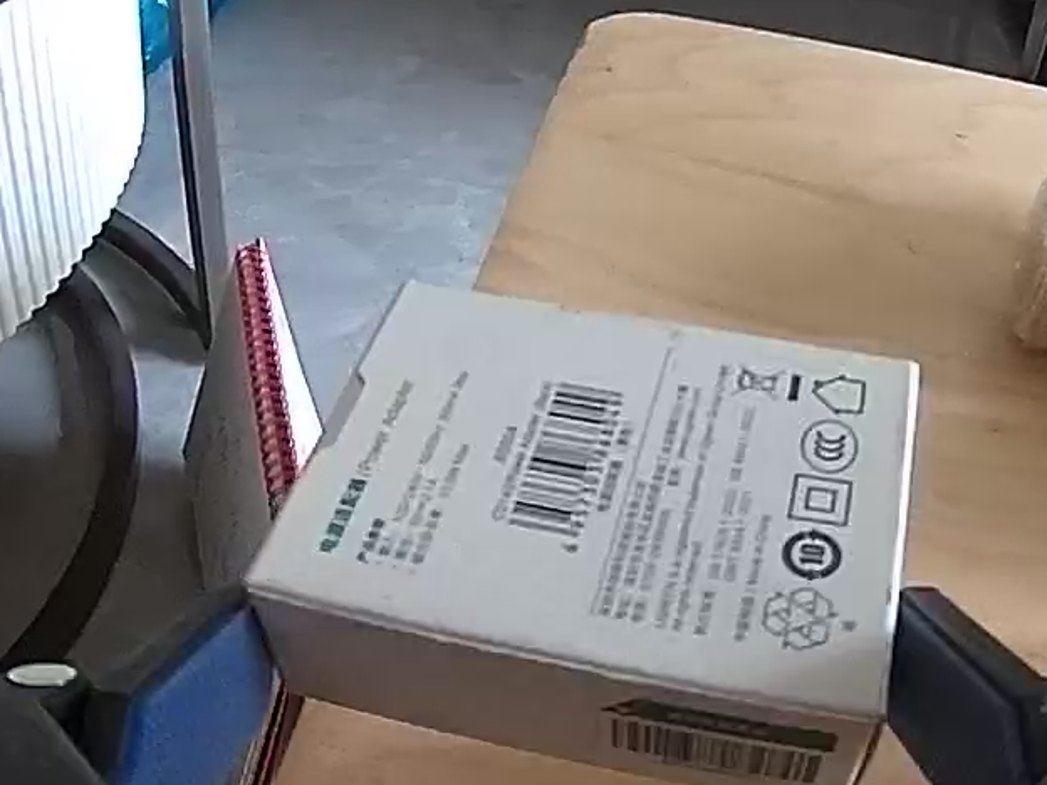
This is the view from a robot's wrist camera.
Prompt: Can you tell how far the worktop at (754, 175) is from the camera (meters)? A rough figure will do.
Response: 0.34 m

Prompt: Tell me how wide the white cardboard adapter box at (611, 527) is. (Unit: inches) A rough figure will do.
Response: 3 in

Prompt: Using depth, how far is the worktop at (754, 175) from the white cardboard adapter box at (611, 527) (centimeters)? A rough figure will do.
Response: 22 cm

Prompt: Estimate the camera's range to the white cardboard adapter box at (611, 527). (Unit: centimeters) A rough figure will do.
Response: 14 cm

